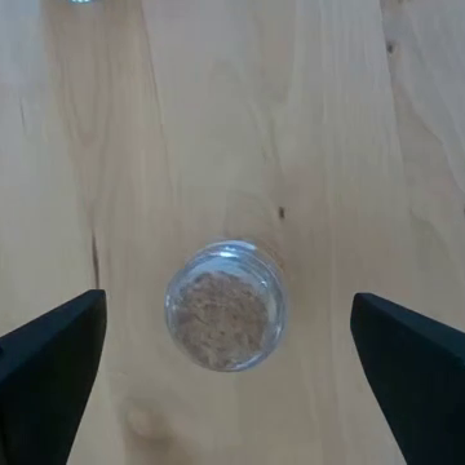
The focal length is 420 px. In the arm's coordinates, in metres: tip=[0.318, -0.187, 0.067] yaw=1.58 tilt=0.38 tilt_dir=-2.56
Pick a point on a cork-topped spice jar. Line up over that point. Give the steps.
Cork-topped spice jar: at (226, 296)
Going straight down, the gripper lands at: (233, 299)
Error right in the picture ≈ -0.002 m
Error up in the picture ≈ 0.001 m
Picture right, in the arm's axes = (cos(yaw), sin(yaw)) = (cos(1.58), sin(1.58)) = (-0.009, 1.000)
Picture up, in the arm's axes = (-sin(yaw), cos(yaw)) = (-1.000, -0.009)
Move = error right × picture right + error up × picture up = -0.002 × (-0.009, 1.000) + 0.001 × (-1.000, -0.009) = (-0.001, -0.002) m
Goal = tip + move = (0.318, -0.187) + (-0.001, -0.002) = (0.317, -0.189) m
Length of the move = √((-0.001)² + (-0.002)²) = 0.002 m
Lined up to begin with (within 0.02 m)? 0.002 < 0.02, so yes
